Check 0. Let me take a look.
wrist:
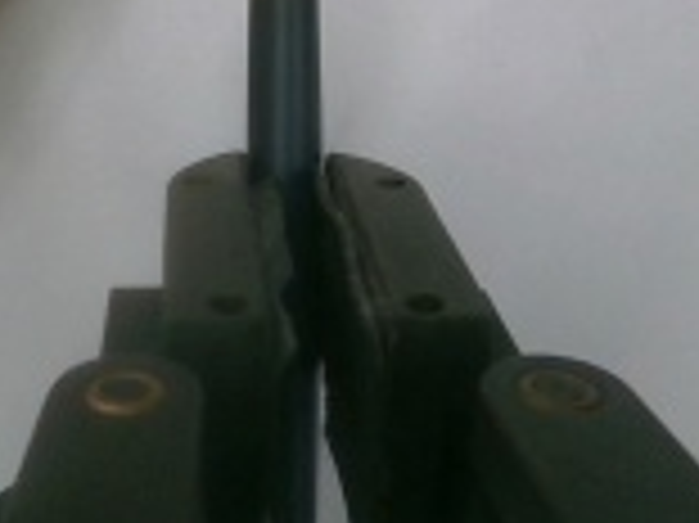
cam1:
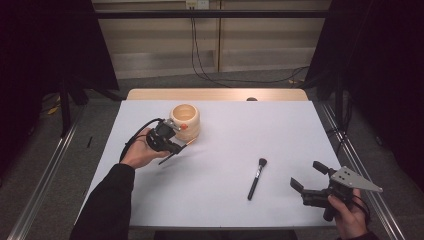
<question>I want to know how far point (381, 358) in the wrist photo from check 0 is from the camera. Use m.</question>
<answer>0.077</answer>
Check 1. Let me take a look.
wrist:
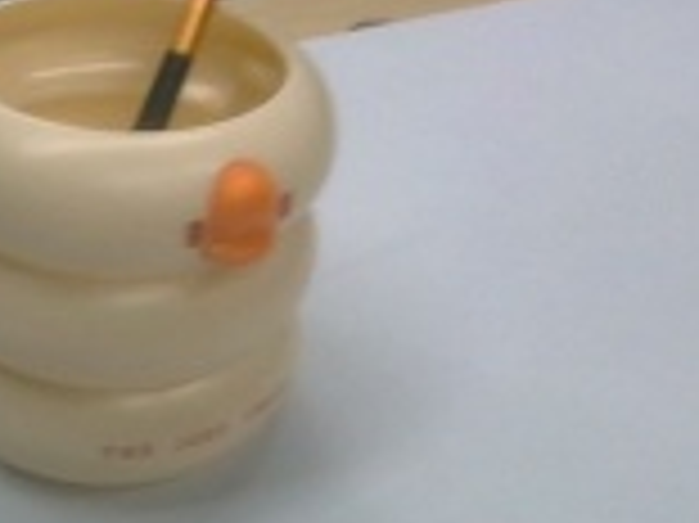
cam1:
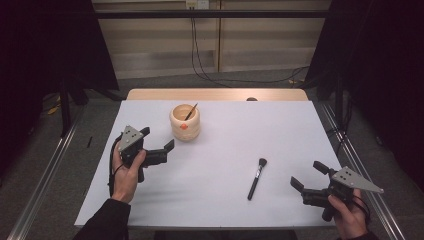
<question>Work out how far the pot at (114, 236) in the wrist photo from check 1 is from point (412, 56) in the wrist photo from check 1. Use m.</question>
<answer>0.312</answer>
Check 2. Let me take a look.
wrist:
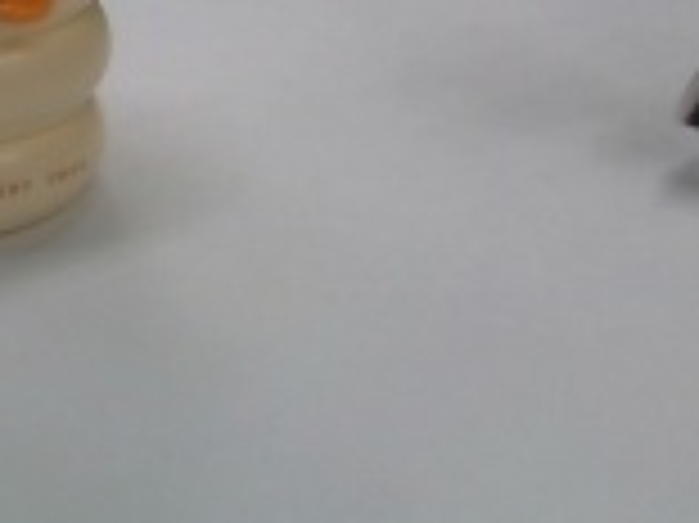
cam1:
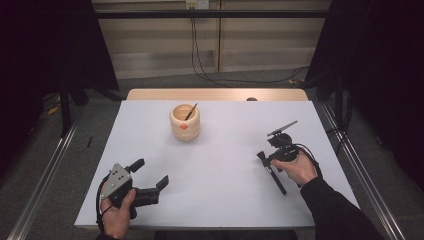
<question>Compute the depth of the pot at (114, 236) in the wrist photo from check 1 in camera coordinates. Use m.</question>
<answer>0.192</answer>
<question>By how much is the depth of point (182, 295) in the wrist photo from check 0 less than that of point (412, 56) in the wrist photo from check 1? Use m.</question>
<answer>0.403</answer>
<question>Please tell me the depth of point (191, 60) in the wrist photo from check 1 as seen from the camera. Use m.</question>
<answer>0.245</answer>
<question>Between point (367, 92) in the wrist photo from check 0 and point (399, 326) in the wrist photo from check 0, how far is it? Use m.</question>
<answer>0.081</answer>
